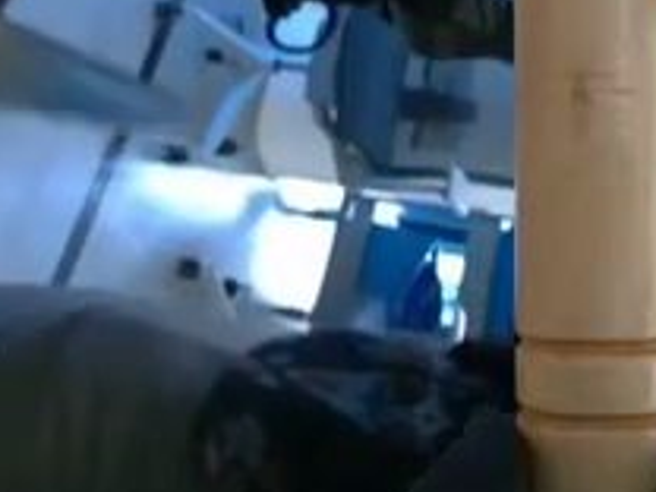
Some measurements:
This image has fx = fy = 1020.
Query: Tell me the distance from the viewpoint to the spot at (389, 1).
A: 0.36 meters
B: 0.76 meters
C: 0.17 meters
D: 1.59 meters
Result: B
Query: If you stretched a string from the spot at (282, 146) straight to the spot at (421, 298), how long would it be?
A: 0.55 meters
B: 0.88 meters
Result: B
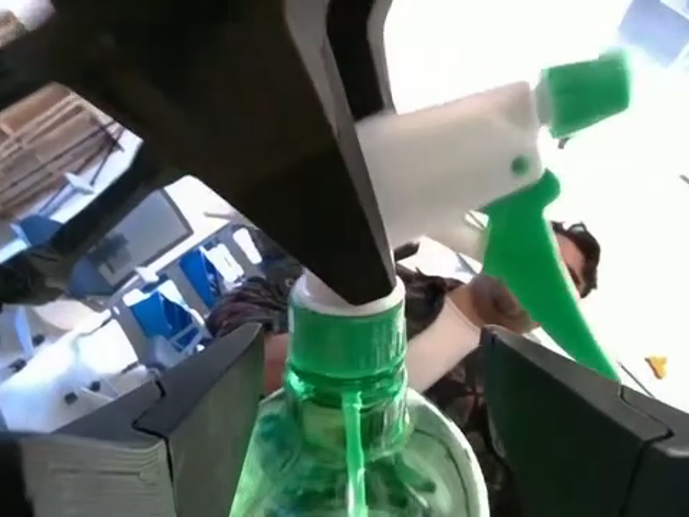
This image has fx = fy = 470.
Query: Tell me the distance from the viewpoint to the spot at (188, 397).
A: 0.12 meters
B: 0.07 meters
Result: B
Query: If you stretched a string from the spot at (105, 336) straight to the spot at (75, 384), how long would it be?
A: 1.43 meters
B: 0.75 meters
C: 0.39 meters
D: 2.72 meters
Result: B
